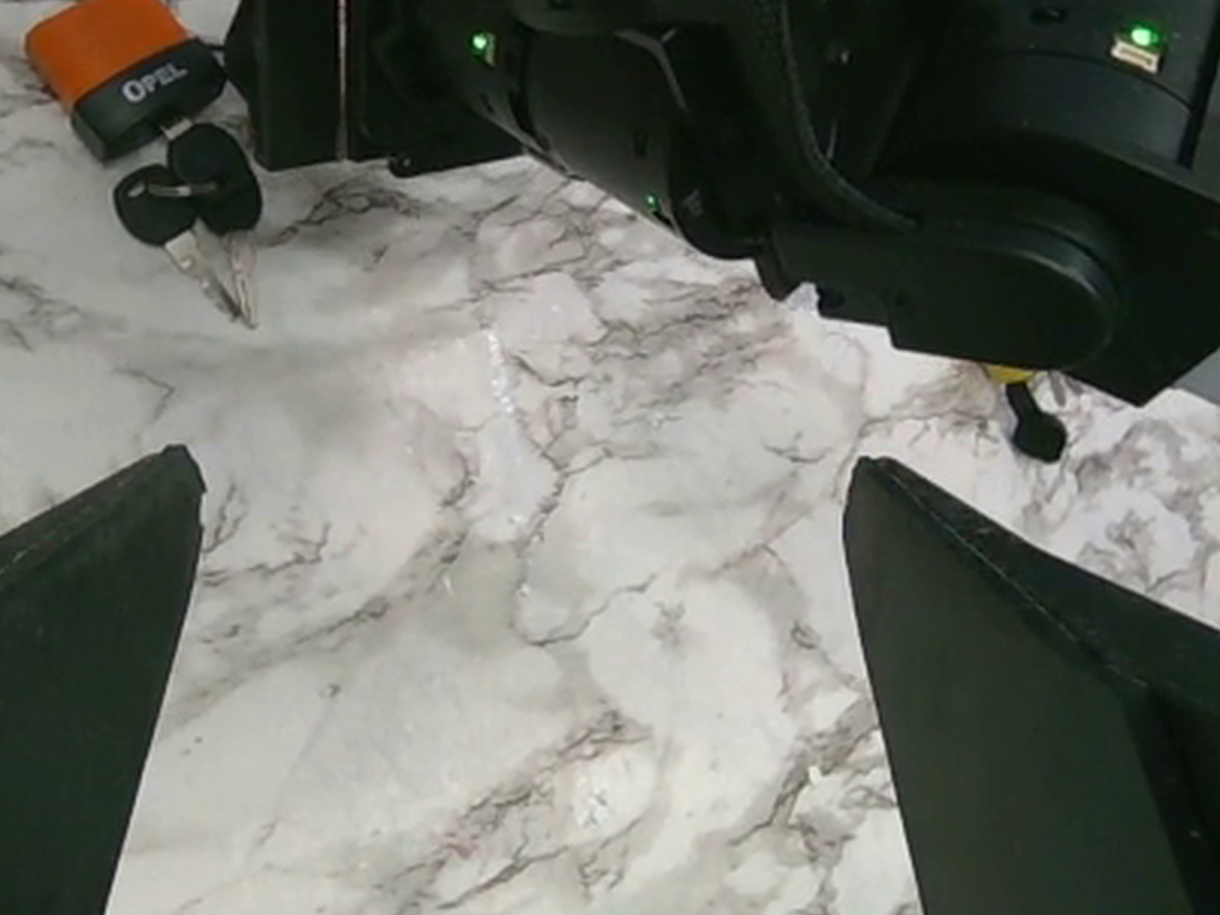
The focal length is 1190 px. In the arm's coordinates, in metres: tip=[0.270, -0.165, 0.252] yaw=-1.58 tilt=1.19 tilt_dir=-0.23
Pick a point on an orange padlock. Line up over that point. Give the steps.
Orange padlock: at (119, 58)
Spot straight below the gripper: (170, 584)
Gap right in the picture ≈ -0.032 m
Gap up in the picture ≈ 0.151 m
Picture right, in the arm's axes = (cos(yaw), sin(yaw)) = (cos(-1.58), sin(-1.58)) = (-0.009, -1.000)
Picture up, in the arm's axes = (-sin(yaw), cos(yaw)) = (1.000, -0.009)
Move = gap right × picture right + gap up × picture up = -0.032 × (-0.009, -1.000) + 0.151 × (1.000, -0.009) = (0.151, 0.031) m
Goal = tip + move = (0.270, -0.165) + (0.151, 0.031) = (0.421, -0.134) m
Length of the move = √(0.151² + 0.031²) = 0.154 m
Lined up to begin with (within 0.02 m)? 0.154 ≥ 0.02, so no
